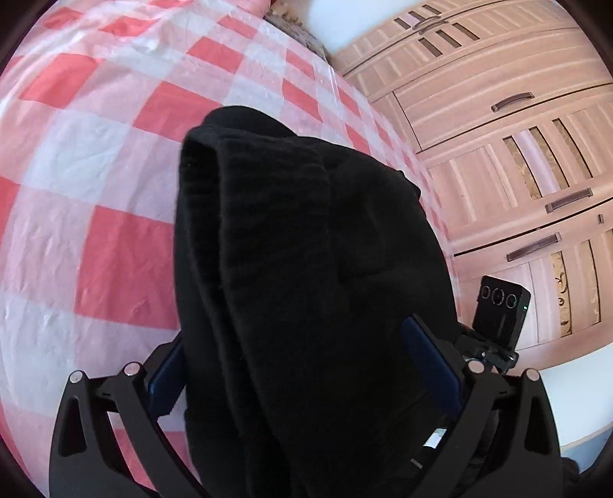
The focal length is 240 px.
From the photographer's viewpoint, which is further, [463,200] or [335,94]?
[463,200]

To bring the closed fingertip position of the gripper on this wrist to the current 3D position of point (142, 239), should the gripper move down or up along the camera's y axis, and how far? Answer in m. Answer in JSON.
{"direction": "up", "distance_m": 0.041}

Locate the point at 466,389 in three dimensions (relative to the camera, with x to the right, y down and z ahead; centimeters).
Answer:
(5.3, 4.5, 5.5)

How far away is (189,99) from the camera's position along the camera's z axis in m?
0.13

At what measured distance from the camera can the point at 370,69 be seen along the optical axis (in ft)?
3.21

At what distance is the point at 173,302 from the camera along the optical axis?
10.4 centimetres

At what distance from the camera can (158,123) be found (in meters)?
0.11

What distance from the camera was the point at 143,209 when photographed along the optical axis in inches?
3.99

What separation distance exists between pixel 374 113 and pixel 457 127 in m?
0.48

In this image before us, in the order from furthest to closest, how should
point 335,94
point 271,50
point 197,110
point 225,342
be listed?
point 335,94
point 271,50
point 197,110
point 225,342

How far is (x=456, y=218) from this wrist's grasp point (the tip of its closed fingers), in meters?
0.70

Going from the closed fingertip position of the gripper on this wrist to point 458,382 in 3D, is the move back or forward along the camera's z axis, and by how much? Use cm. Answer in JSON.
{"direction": "back", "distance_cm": 7.3}

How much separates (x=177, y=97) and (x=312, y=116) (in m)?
0.16

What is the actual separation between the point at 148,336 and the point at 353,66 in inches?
61.83

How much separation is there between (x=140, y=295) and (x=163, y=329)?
20 mm

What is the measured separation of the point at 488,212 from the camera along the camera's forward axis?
54.9 centimetres

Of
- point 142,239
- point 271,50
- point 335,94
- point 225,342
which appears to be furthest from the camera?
point 335,94

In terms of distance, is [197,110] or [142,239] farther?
[197,110]

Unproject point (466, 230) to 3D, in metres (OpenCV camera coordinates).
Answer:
(0.489, -0.066, 0.599)

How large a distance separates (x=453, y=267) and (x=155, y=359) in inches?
27.41

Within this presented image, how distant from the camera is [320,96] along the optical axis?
276 mm

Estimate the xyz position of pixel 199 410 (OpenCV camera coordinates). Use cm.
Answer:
(-5.2, 7.8, 8.9)

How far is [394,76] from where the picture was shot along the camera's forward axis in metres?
0.86

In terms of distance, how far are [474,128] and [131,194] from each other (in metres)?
0.93

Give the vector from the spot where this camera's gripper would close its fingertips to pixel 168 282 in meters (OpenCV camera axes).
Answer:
(-0.068, -0.020, -0.026)

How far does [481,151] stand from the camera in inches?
22.37
